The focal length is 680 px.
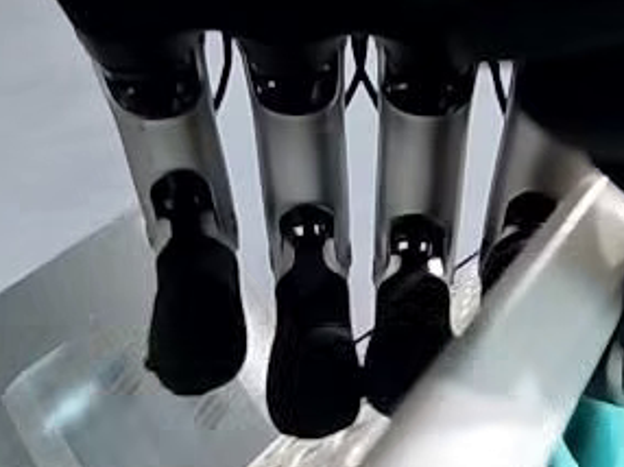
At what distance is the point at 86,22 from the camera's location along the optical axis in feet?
0.311

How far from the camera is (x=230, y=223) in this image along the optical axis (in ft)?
0.456

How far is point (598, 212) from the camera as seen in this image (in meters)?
0.100

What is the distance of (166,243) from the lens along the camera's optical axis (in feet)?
0.438

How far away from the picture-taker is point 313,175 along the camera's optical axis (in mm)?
144

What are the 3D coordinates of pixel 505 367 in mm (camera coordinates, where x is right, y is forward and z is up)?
(25, 83, -17)

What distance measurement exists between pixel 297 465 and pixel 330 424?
0.028 meters

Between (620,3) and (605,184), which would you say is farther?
(605,184)

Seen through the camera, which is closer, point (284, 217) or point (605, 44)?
point (605, 44)

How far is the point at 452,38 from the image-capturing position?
0.072 m

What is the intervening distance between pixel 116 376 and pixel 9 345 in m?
0.062

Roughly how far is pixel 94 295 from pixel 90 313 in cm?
1.0

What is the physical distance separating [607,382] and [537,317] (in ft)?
0.102

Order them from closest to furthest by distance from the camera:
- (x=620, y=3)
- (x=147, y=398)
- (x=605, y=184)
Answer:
1. (x=620, y=3)
2. (x=605, y=184)
3. (x=147, y=398)

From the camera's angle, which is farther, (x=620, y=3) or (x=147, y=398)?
(x=147, y=398)

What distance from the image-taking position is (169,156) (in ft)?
0.424

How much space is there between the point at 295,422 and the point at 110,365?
0.274m

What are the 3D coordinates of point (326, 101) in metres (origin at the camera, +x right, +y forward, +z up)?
(0.003, 0.134, 0.024)

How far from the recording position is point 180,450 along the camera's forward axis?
356 millimetres

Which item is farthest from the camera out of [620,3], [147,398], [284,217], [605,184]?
[147,398]

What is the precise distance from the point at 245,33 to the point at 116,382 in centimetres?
31.8

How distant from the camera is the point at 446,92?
12.2 cm

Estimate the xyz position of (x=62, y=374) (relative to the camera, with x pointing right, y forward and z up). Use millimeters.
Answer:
(-134, 377, -77)
